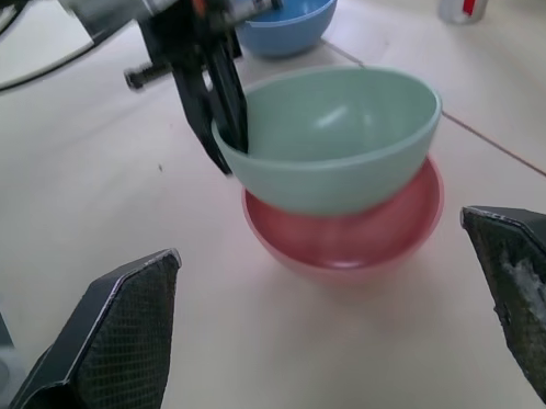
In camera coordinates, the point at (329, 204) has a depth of 23.0 cm.
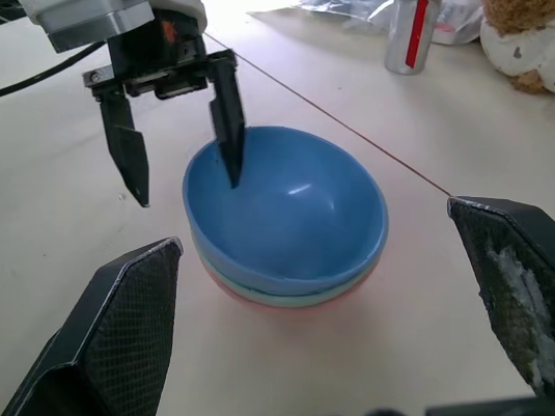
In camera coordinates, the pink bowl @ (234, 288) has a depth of 22.6 cm.
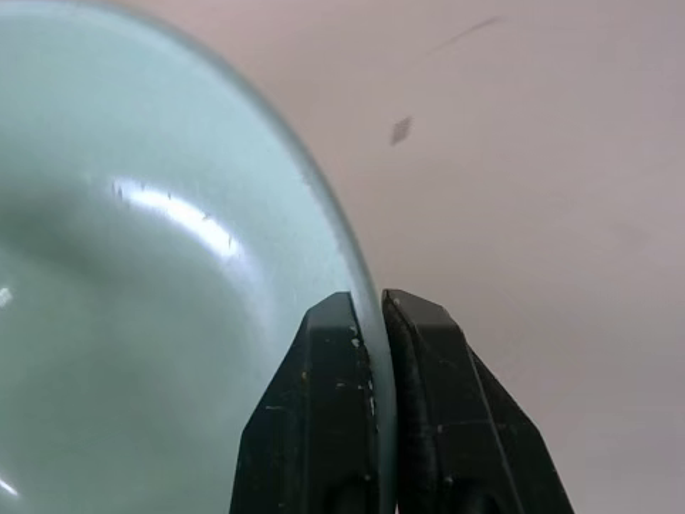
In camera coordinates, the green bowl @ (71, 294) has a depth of 13.1 cm.
